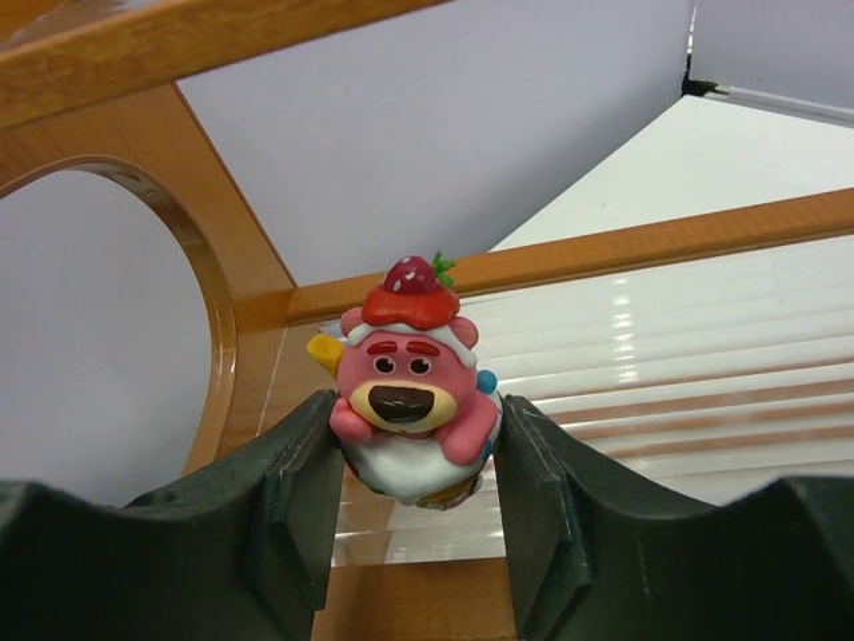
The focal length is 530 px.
A grasp on the pink bear toy requires a jaw opening of about 3.2 cm.
From the look of it, the pink bear toy is 10.7 cm from the camera.
